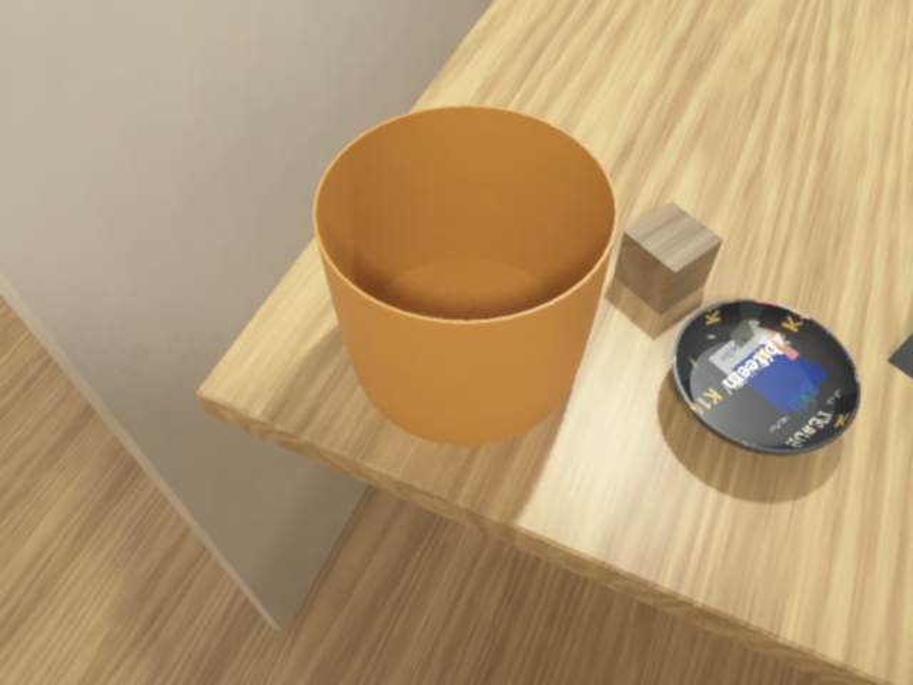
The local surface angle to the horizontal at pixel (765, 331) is 47 deg.
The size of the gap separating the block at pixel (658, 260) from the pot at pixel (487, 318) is 0.039 meters.
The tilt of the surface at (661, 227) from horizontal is 0 deg.
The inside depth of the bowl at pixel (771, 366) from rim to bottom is 0.022 meters.
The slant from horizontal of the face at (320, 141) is 90 deg.
